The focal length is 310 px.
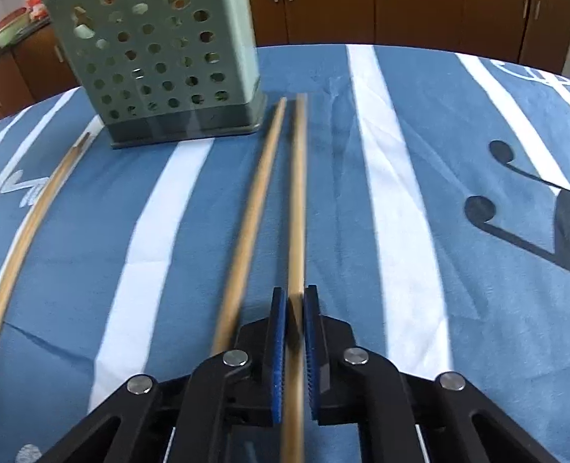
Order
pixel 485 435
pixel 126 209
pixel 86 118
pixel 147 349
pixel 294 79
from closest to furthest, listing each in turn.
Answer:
pixel 485 435
pixel 147 349
pixel 126 209
pixel 294 79
pixel 86 118

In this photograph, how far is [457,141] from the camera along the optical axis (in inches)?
7.42

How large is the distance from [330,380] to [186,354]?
0.248 ft

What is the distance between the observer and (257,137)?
210mm

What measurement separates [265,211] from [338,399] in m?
0.114

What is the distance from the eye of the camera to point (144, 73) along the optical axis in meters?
0.174

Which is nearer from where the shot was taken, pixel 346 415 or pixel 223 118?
pixel 346 415

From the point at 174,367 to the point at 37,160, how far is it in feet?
0.933

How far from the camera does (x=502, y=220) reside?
0.475ft

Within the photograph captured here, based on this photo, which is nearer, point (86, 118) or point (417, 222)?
point (417, 222)

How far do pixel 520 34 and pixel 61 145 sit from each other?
5.858 ft

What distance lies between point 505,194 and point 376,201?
0.284 feet

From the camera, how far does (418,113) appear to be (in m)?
0.211

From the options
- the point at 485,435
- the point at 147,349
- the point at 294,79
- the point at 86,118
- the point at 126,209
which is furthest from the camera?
the point at 86,118

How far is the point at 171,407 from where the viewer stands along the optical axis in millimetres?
67

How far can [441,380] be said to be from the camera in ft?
0.215

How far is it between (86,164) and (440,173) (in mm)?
271

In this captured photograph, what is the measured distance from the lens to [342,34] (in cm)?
114.6

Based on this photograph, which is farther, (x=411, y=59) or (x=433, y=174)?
(x=411, y=59)

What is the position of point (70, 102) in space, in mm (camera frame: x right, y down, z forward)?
(-292, -169, 319)

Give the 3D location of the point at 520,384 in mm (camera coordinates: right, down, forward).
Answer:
(101, 69, 94)

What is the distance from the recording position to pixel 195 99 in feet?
0.639

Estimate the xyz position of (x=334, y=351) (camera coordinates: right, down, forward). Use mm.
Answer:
(14, 35, 86)
